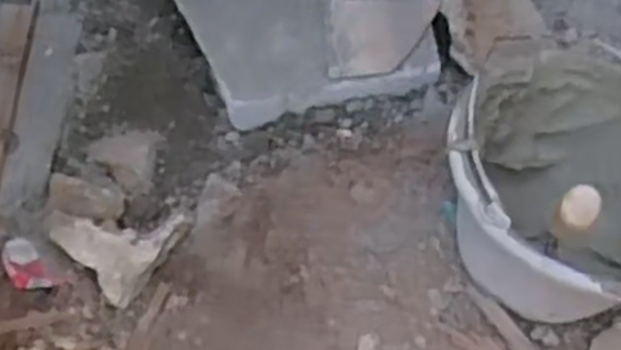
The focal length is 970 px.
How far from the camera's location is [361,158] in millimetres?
1043

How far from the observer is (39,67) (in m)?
1.194

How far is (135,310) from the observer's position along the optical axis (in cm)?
109.3

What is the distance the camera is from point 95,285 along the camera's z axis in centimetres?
111.0

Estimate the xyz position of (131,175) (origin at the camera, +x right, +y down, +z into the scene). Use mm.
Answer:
(-214, 1, 1159)

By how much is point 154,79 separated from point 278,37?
0.196 metres

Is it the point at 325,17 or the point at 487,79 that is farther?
the point at 325,17

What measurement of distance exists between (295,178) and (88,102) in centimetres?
30.4

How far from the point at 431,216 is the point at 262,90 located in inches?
10.17

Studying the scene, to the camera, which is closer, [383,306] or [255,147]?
[383,306]

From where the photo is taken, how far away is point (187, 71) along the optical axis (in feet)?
3.981

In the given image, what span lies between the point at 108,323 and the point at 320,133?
32.2 cm

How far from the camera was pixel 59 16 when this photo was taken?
123.6 centimetres

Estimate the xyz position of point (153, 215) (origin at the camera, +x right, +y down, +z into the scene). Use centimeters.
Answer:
(-18.4, 4.7, 113.8)

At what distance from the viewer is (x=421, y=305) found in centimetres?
92.5

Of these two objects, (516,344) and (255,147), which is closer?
(516,344)

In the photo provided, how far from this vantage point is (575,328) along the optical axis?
0.922 meters

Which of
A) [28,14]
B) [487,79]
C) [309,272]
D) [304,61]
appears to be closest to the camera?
[487,79]

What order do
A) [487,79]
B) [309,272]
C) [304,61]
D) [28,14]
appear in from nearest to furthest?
[487,79] → [309,272] → [304,61] → [28,14]

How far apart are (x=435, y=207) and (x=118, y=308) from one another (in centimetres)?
37.9

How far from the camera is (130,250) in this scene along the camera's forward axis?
3.549ft

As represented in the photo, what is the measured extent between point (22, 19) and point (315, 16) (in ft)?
1.262

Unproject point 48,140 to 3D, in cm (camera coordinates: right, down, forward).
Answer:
(-31.6, -4.1, 116.7)
